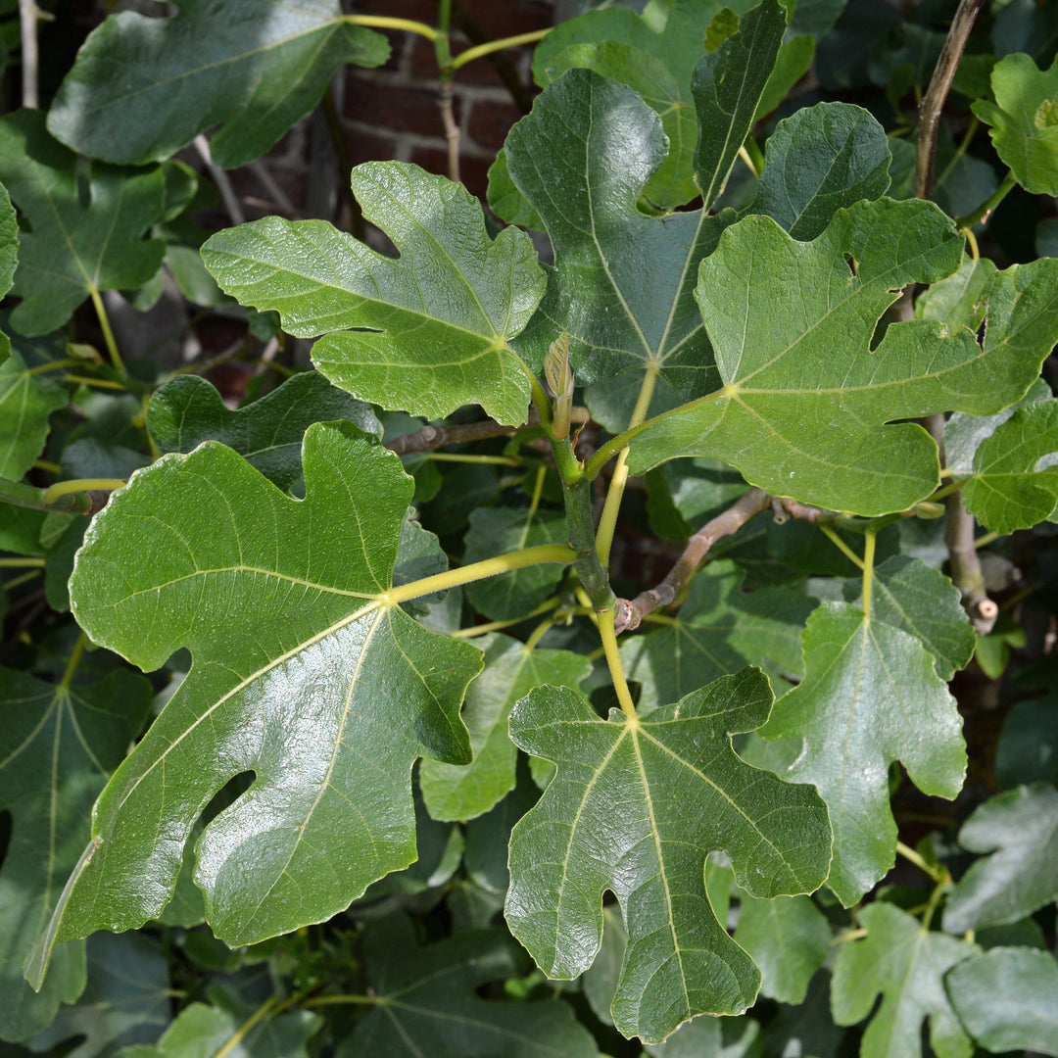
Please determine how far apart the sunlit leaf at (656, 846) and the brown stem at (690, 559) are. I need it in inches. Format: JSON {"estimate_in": 6.5}
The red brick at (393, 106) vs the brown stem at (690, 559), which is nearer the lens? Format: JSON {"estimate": "brown stem"}
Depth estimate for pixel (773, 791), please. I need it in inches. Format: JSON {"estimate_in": 24.9}
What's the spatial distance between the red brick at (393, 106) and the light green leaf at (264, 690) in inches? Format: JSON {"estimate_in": 37.4}
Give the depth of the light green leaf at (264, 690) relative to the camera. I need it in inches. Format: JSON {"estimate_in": 24.2}
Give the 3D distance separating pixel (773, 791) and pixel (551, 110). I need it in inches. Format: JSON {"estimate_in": 13.9}
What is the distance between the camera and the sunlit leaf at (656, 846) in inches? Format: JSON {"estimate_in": 25.5}
